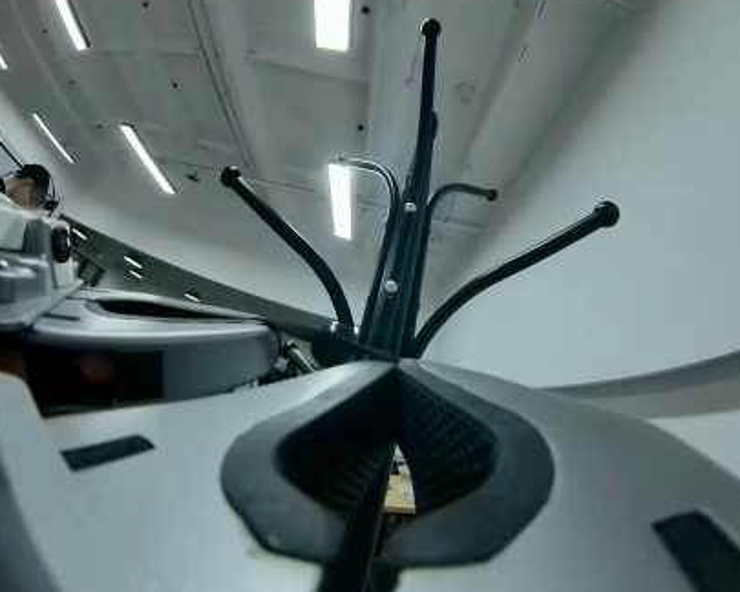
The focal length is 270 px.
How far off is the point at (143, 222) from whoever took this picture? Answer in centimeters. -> Approx. 394.3 cm.
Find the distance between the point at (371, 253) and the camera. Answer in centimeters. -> Approx. 394.9 cm.
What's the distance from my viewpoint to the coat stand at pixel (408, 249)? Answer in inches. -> Approx. 10.5 in.
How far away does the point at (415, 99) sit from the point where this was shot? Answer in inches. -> Approx. 67.4 in.
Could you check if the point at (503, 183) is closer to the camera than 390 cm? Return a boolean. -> True
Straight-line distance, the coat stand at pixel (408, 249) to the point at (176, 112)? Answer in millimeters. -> Approx. 4121 mm.
